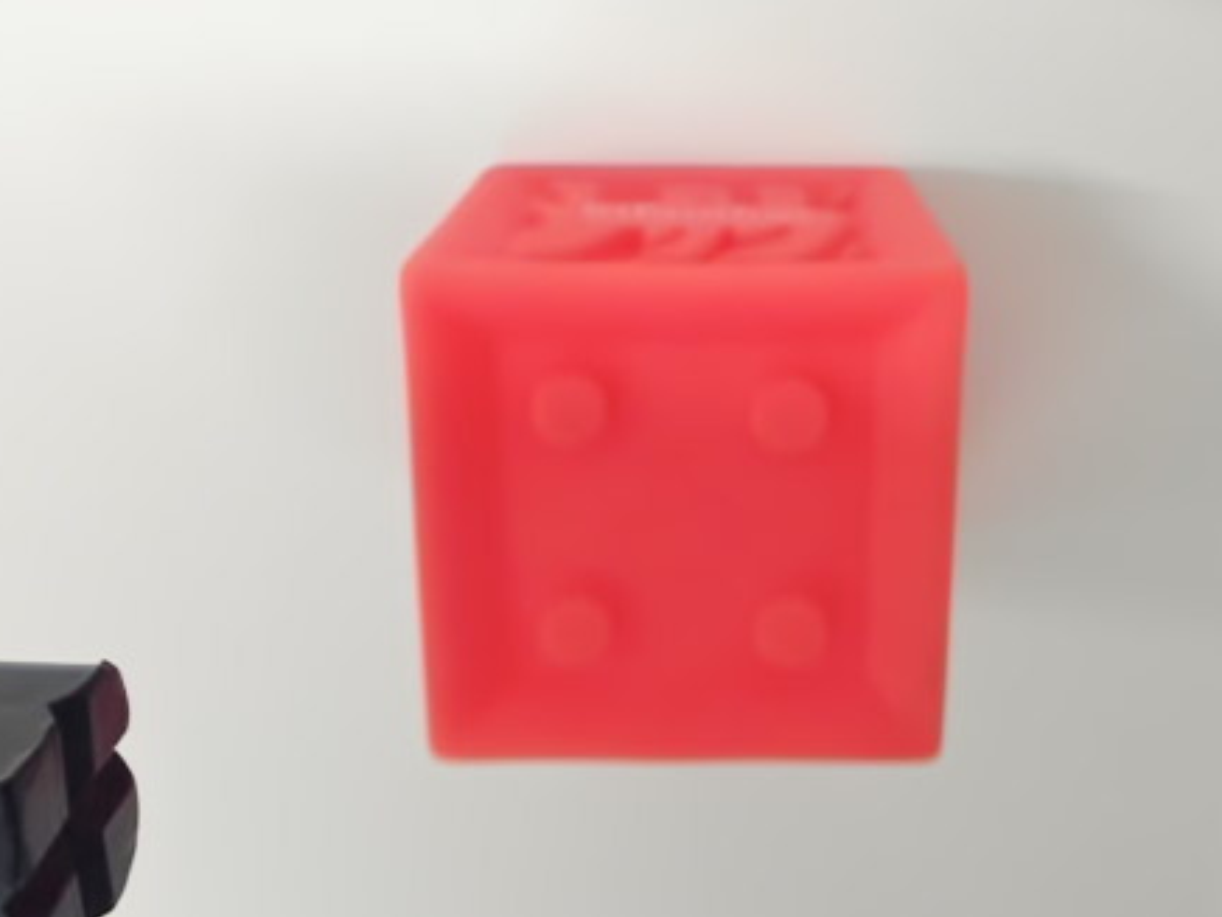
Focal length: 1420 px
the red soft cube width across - 5.3cm
